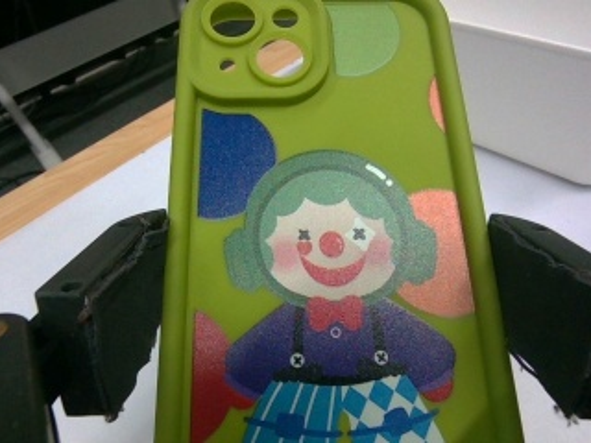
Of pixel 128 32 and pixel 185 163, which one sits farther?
pixel 128 32

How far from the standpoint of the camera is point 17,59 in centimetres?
134.9

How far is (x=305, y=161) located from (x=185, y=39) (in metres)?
0.04

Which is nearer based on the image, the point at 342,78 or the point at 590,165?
the point at 342,78

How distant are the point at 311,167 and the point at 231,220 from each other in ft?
0.07

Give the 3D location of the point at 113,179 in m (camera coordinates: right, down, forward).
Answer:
(-0.165, -0.038, 0.361)

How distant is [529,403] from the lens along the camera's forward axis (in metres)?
0.20

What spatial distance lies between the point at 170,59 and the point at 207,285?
2.14 metres

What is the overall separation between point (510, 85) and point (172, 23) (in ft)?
5.92

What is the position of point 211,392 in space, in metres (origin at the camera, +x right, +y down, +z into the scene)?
(-0.016, 0.033, 0.076)

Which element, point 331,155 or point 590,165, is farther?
point 590,165

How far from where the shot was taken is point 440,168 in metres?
0.09

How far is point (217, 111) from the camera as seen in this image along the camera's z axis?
0.306 feet

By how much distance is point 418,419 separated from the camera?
0.07m

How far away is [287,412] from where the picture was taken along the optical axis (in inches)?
2.98

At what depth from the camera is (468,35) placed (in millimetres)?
266

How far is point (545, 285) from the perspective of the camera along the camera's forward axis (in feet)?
0.23

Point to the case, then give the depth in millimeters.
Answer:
(331, 229), 86 millimeters
